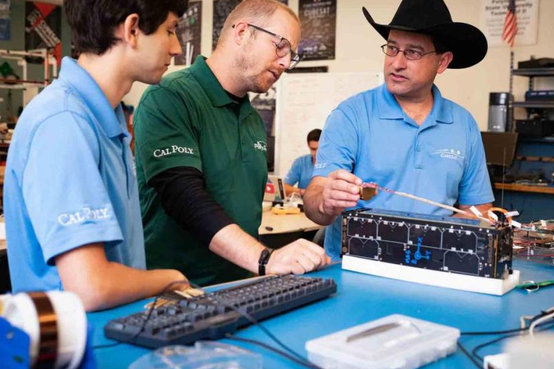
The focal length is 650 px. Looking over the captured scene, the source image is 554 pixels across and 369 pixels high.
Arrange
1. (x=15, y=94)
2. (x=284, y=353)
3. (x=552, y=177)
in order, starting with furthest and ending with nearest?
(x=15, y=94) > (x=552, y=177) > (x=284, y=353)

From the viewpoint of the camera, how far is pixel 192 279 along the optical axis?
2.08 metres

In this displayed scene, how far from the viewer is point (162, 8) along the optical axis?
1447 millimetres

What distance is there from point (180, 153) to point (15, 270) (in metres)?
0.65

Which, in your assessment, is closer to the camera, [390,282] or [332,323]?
[332,323]

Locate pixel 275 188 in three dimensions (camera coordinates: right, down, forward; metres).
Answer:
(-0.01, 0.03, 5.57)

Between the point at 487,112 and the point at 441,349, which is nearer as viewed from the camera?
the point at 441,349

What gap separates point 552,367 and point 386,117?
6.09 ft

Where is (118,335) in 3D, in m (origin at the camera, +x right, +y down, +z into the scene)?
(-0.27, 0.26, 1.10)

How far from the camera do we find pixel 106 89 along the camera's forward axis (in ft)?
4.77

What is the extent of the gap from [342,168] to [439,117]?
0.44 metres

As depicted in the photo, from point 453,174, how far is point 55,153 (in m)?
1.52

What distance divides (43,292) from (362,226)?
1.06 meters

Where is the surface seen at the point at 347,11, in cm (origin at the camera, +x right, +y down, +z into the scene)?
(92, -226, 846)

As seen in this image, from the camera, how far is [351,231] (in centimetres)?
178

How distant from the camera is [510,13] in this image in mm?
6878

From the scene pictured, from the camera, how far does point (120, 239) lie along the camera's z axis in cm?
125

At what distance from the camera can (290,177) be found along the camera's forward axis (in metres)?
6.60

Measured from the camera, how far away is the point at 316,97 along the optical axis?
8.22m

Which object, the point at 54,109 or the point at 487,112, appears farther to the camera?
the point at 487,112

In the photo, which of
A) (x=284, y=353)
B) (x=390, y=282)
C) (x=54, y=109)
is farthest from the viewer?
(x=390, y=282)

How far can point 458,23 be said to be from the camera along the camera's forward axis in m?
2.37

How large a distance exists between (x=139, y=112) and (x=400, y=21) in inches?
41.0
